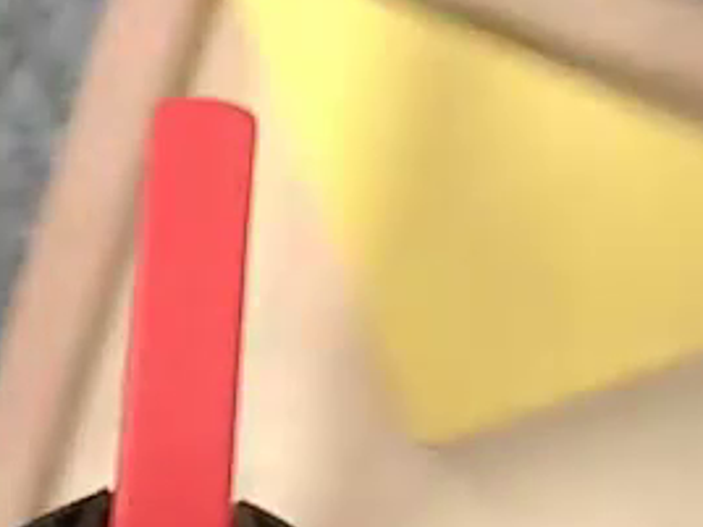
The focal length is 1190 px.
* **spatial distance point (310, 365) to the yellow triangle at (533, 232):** 0.035 metres
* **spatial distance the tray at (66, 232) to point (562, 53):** 0.067 metres
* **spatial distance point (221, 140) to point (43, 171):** 0.063 metres
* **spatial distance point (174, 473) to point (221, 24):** 0.075 metres
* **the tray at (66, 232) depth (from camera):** 0.157 metres
